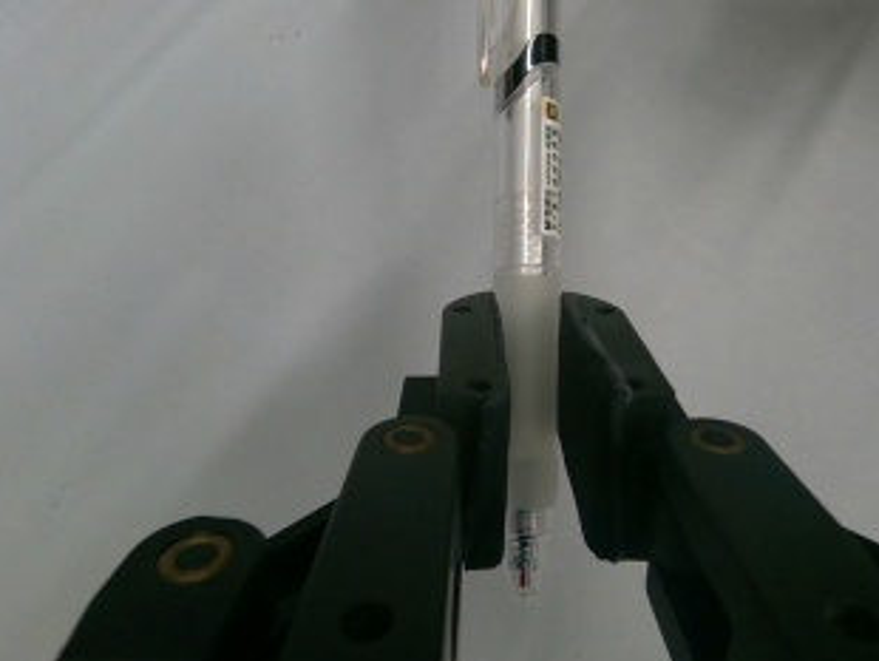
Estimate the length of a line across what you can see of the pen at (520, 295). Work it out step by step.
Physical size: about 1.0 cm
Edges: (498, 296), (560, 294)
Size in pixels = sqrt((560 - 498)^2 + (296 - 294)^2) = 62 px
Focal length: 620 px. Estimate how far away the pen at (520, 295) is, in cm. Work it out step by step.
Depth = focal length * physical size / size in pixels = 620 * 1.0 / 62 = 10.0 cm
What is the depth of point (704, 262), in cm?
16.3
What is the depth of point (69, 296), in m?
0.13
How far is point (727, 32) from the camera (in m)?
0.18
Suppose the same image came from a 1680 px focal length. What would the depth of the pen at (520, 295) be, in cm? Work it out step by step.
Depth = focal length * physical size / size in pixels = 1680 * 1.0 / 62 = 27.1 cm
